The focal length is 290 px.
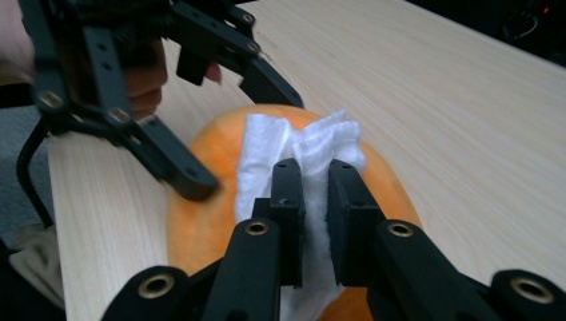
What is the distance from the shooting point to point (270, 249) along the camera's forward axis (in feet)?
0.20

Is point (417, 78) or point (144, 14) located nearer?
point (144, 14)

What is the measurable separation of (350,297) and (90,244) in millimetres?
192

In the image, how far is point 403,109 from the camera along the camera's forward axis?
0.32 meters

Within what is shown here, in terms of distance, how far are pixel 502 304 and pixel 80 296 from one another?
8.65 inches

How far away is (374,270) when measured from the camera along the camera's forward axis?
70 millimetres

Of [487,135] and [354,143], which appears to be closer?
[354,143]

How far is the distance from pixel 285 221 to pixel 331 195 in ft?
0.07

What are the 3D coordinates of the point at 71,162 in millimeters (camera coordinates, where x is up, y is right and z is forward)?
(-2, -187, 255)

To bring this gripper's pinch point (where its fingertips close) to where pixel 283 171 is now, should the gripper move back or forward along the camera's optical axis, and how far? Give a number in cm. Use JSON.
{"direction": "back", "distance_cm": 2.2}

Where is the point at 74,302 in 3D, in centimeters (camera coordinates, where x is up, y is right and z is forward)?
(-8.8, -12.9, 17.9)

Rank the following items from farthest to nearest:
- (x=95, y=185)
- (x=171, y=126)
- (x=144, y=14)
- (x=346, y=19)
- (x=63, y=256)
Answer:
1. (x=346, y=19)
2. (x=171, y=126)
3. (x=95, y=185)
4. (x=63, y=256)
5. (x=144, y=14)

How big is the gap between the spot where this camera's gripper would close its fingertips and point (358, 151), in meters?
0.03

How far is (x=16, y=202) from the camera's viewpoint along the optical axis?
3.235ft

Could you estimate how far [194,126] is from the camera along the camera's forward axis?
292mm

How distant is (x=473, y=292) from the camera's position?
0.05 m

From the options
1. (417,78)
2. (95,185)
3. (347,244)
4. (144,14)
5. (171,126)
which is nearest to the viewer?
(347,244)

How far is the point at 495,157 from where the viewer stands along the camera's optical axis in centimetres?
27.5

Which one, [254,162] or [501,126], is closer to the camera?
[254,162]

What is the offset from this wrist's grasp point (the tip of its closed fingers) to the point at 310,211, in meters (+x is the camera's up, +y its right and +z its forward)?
(-0.010, 0.000, -0.019)

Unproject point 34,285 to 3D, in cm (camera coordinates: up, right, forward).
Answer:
(-11.6, -23.1, 26.8)

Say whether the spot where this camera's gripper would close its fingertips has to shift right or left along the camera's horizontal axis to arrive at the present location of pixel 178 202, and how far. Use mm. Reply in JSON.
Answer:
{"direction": "left", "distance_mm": 51}

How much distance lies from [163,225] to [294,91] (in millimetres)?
139

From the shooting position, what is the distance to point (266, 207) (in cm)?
7.9

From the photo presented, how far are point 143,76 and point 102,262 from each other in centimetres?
12.8

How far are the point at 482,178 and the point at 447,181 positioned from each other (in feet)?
0.11

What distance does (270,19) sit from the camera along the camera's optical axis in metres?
0.47
